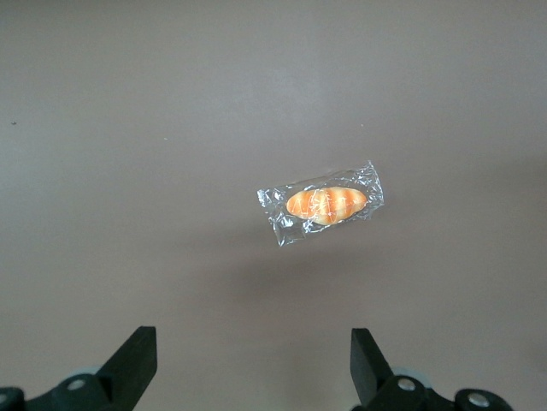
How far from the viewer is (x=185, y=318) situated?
616 millimetres

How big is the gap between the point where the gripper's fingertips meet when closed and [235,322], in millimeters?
480

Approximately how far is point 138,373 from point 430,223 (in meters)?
0.558

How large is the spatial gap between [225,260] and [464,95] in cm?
49.3

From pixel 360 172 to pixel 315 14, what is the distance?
264mm

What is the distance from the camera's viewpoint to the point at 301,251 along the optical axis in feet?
1.941

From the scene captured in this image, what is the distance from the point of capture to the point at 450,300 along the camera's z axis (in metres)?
0.598

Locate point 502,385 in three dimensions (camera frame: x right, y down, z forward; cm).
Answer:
(42.2, 32.7, 61.5)

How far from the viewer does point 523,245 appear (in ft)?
1.907

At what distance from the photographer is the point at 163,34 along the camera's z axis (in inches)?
21.22

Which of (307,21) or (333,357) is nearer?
(307,21)

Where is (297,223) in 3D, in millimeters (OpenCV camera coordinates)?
(37, 24, 580)

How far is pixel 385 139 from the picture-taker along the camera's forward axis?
55.9 centimetres

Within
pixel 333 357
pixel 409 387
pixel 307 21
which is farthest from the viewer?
pixel 333 357

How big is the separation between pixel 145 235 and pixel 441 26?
0.607 m

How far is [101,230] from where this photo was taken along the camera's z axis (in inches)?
23.51

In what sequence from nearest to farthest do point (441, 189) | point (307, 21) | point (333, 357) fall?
point (307, 21), point (441, 189), point (333, 357)

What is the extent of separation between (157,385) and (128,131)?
1.582 feet

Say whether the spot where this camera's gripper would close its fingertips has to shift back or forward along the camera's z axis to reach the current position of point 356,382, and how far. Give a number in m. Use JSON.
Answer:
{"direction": "back", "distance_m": 0.029}

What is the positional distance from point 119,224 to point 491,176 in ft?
2.155

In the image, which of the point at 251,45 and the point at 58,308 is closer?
the point at 251,45

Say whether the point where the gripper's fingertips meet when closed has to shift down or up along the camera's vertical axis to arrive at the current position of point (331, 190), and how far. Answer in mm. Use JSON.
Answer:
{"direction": "up", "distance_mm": 85}

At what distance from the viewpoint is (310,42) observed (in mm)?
536

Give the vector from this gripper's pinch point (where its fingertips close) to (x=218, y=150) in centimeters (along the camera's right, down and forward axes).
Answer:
(-8.6, -15.5, 40.5)

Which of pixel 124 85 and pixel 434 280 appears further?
pixel 434 280

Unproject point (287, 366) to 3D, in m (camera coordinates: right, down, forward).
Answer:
(0.022, 0.294, 0.623)

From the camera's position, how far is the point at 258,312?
609 millimetres
